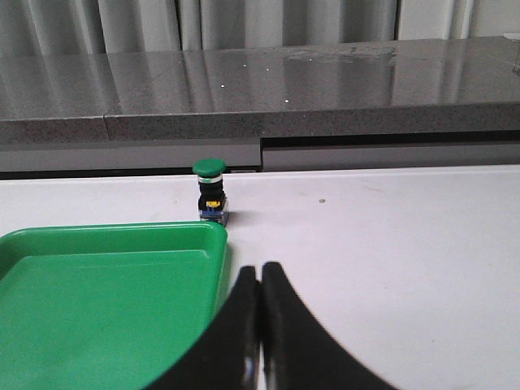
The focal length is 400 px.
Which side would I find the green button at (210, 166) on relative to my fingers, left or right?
left
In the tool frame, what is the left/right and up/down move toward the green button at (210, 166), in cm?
5.9 centimeters to the left / 6.9 centimeters down
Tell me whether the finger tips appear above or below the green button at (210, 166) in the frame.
below
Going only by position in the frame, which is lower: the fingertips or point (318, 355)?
point (318, 355)
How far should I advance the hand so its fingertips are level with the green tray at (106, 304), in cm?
21.4 centimeters
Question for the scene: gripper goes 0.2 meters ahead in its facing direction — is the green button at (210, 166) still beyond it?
yes
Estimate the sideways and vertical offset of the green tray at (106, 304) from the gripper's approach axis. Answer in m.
0.145 meters to the left / 0.164 meters down
